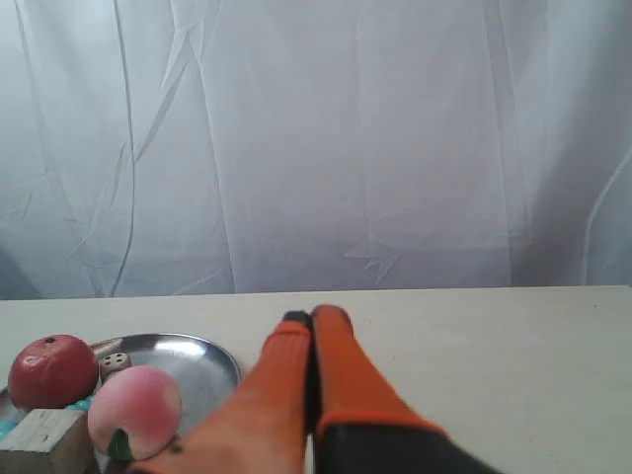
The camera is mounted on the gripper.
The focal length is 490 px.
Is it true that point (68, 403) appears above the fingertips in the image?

No.

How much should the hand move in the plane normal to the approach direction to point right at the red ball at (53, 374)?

In the gripper frame, pointing the fingers straight at the red ball at (53, 374) calls for a shift of 24.7 cm left and 23.5 cm down.

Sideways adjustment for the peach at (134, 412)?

The arm's lateral step to align the jaws with the peach at (134, 412) is 14.6 cm left.

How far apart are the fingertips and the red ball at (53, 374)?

Straight-line range from the fingertips to the red ball at (53, 374): 44.7 cm.

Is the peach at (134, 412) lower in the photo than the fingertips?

Yes.

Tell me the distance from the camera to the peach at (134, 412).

The distance from the camera to the peach at (134, 412) is 40.7 cm.

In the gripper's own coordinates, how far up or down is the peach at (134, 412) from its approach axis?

In gripper coordinates, the vertical correction needed to align with the peach at (134, 412) is 22.2 cm down.

